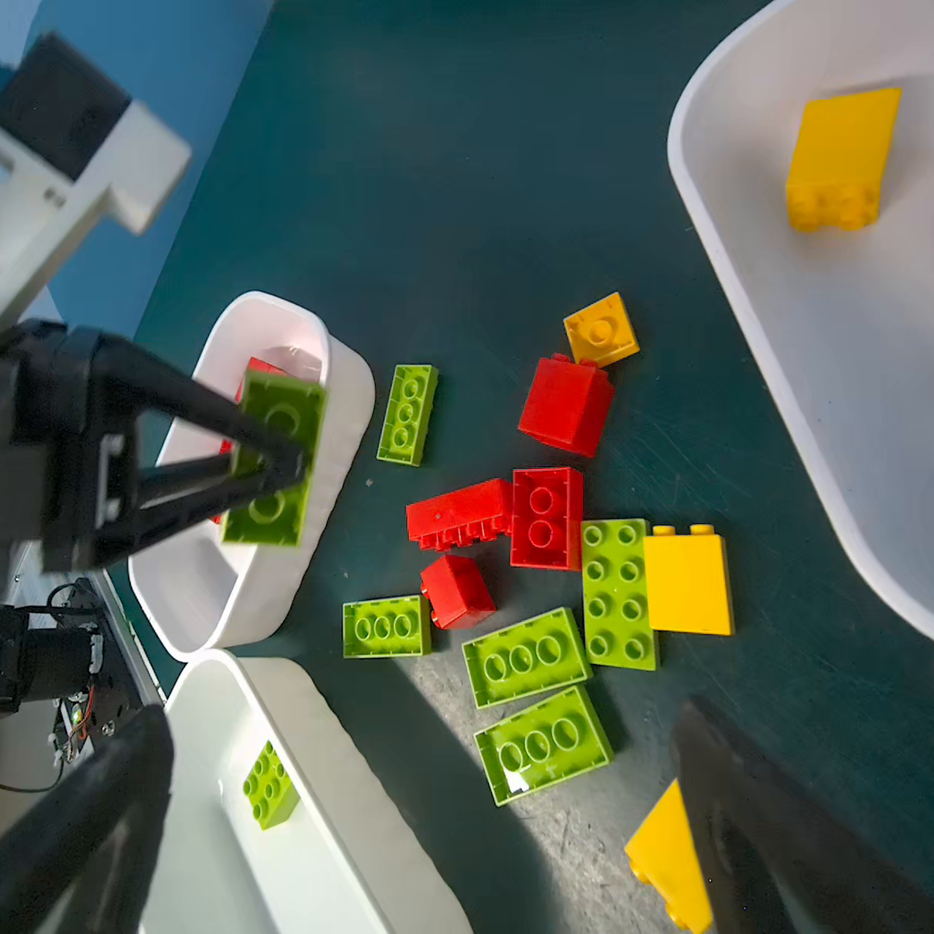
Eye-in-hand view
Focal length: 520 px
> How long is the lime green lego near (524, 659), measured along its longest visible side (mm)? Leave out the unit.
64
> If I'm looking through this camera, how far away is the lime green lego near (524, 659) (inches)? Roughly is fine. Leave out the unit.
11
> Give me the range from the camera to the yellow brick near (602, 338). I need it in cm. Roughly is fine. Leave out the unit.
29
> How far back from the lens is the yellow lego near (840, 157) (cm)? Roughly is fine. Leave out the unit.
21
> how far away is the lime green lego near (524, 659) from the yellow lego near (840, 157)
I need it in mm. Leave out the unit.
253
